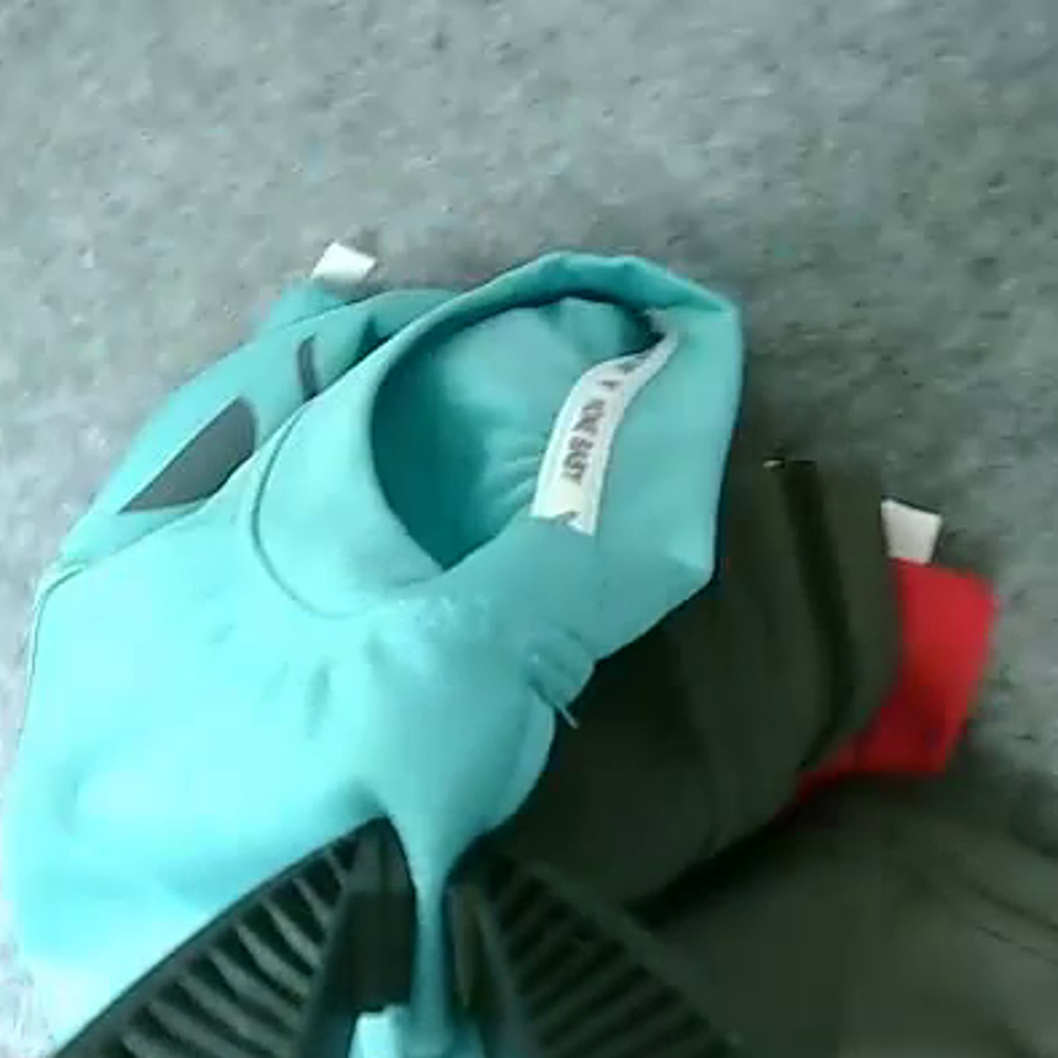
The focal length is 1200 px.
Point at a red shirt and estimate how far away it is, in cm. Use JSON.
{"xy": [922, 673], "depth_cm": 24.3}
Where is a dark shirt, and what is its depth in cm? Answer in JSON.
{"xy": [764, 673], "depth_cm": 20.7}
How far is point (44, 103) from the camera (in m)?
0.360
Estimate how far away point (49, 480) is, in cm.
36.2
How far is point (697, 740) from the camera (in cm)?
19.9
